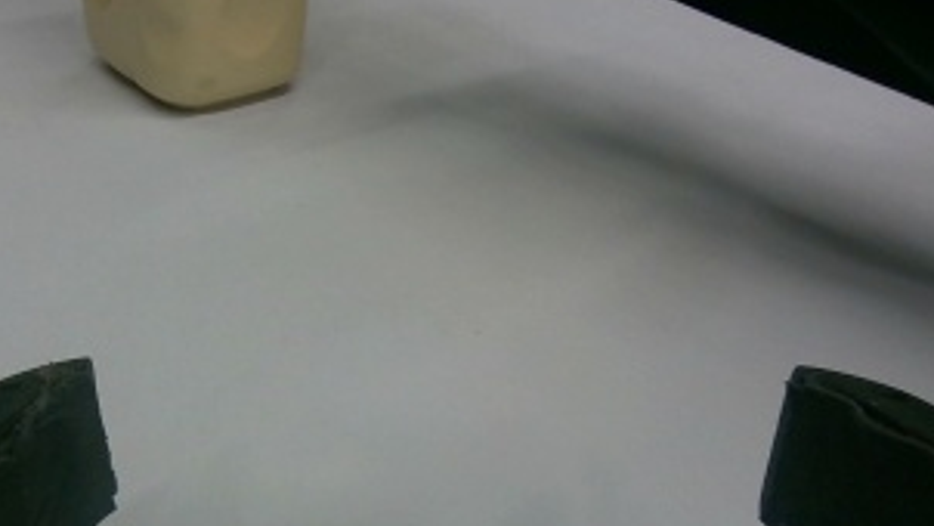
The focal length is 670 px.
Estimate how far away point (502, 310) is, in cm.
24.1
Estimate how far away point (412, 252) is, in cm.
25.7
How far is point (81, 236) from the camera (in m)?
0.232
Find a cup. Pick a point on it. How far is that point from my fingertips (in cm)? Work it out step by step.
Where the fingertips would meet: at (428, 407), depth ≈ 11.4 cm
Cup: at (196, 41), depth ≈ 27.7 cm
Forward = object depth − fingertip depth = 27.7 − 11.4 = 16.3 cm
Right of the fingertips ≈ -8.2 cm
Down from the fingertips ≈ -14.0 cm
Distance = √(forward² + right² + down²) = √(16.3² + (-8.2)² + (-14.0)²) = 23.0 cm
